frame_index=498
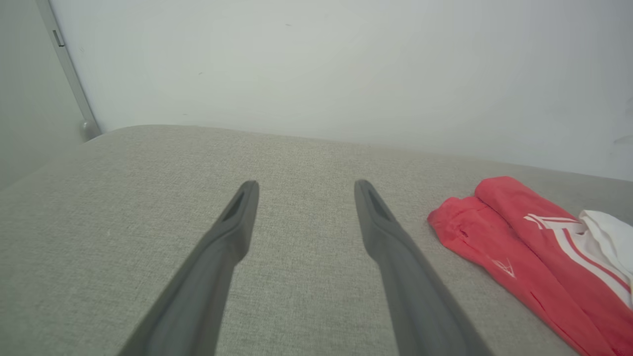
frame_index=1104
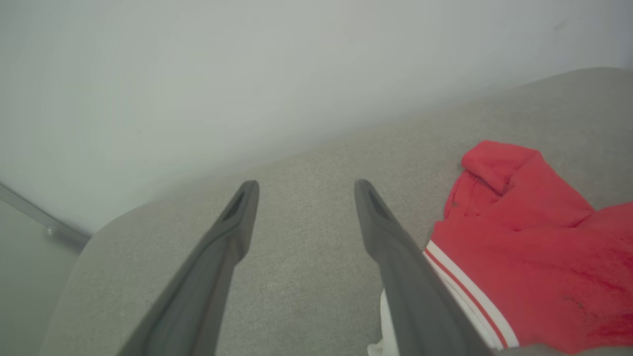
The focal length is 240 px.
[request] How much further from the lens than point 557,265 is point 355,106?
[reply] 0.396 m, approximately.
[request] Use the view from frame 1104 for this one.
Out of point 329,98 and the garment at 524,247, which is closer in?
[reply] Closer: the garment at 524,247
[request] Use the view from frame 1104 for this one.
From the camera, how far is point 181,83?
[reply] Around 0.472 m.
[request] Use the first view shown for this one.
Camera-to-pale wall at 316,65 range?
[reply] 0.549 m.
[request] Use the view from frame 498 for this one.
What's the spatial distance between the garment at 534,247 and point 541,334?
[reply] Close to 0.077 m.
